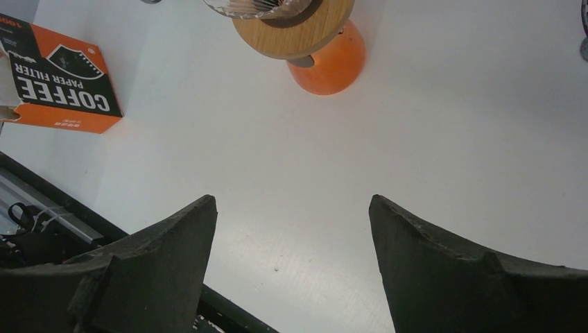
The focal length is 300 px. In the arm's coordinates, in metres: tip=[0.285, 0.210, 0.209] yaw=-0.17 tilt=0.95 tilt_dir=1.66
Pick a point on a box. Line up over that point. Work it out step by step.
Box: pixel (55, 86)
Where the gripper would land: (353, 183)
Gap right in the image ≈ -0.366 m
Gap up in the image ≈ 0.121 m
Image right, in the arm's axes = (cos(yaw), sin(yaw)) = (cos(-0.17), sin(-0.17)) = (0.986, -0.169)
Image up, in the arm's axes = (-sin(yaw), cos(yaw)) = (0.169, 0.986)
Move = gap right × image right + gap up × image up = -0.366 × (0.986, -0.169) + 0.121 × (0.169, 0.986) = (-0.340, 0.181) m
New position = tip + move = (0.285, 0.210) + (-0.340, 0.181) = (-0.055, 0.391) m
Length of the move = √((-0.340)² + 0.181²) = 0.385 m
Lined up already (within 0.02 m)? 0.385 ≥ 0.02, so no
